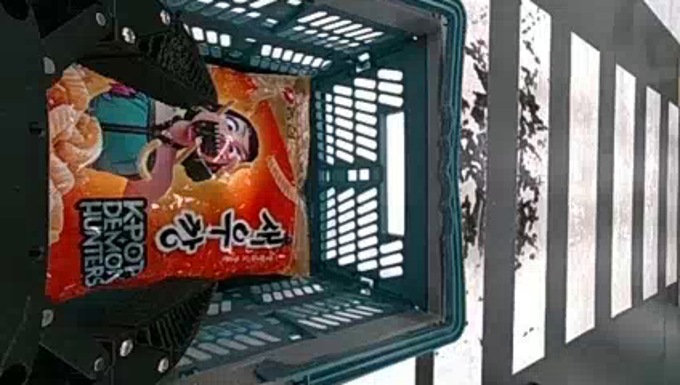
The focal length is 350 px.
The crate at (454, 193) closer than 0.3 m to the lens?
Yes.

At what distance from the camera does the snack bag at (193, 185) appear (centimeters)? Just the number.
22.5

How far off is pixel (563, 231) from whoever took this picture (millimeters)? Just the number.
2432

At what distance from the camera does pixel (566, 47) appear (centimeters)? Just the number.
243.6

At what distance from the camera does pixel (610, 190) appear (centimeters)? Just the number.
298.5

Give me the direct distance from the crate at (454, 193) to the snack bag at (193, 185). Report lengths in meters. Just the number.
0.167

